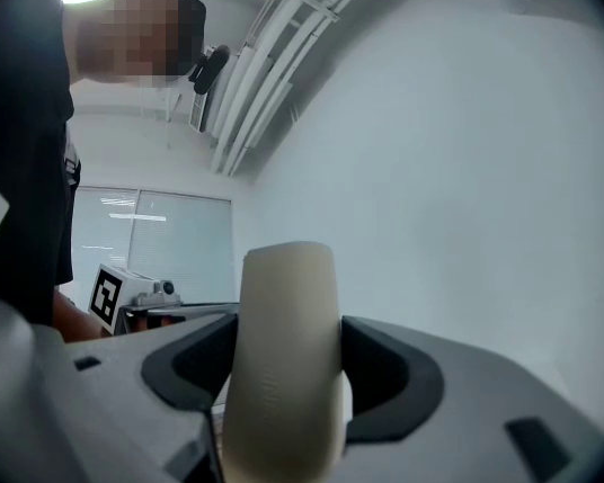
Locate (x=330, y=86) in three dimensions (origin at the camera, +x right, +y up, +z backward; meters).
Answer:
(0.214, 1.130, -0.966)

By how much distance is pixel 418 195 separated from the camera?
59.6 centimetres

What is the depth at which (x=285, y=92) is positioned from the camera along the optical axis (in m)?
1.154

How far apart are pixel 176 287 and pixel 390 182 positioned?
6.049 feet

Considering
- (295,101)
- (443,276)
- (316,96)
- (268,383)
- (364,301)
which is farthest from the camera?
(295,101)

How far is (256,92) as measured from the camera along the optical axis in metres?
1.112

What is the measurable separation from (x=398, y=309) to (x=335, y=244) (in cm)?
46.8

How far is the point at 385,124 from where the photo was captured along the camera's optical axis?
680 mm

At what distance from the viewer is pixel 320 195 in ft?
3.506

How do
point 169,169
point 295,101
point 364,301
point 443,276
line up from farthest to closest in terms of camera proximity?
point 169,169 → point 295,101 → point 364,301 → point 443,276

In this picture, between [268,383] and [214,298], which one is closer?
[268,383]

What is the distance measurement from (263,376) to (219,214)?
6.365 ft

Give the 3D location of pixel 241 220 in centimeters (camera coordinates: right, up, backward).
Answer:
(-70.2, 24.7, -190.7)

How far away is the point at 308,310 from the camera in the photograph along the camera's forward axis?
0.336 ft

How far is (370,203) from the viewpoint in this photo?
78.1 cm

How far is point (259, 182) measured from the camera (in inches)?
74.76

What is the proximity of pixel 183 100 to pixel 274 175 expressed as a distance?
1433mm

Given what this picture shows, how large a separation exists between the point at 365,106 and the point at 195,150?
1977 mm

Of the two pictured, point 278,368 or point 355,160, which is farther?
point 355,160

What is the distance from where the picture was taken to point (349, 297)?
2.826 ft

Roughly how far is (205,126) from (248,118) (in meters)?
0.497

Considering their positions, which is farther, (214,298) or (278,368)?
(214,298)

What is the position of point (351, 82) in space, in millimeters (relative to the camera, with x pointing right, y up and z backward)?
(317, 1007, -818)
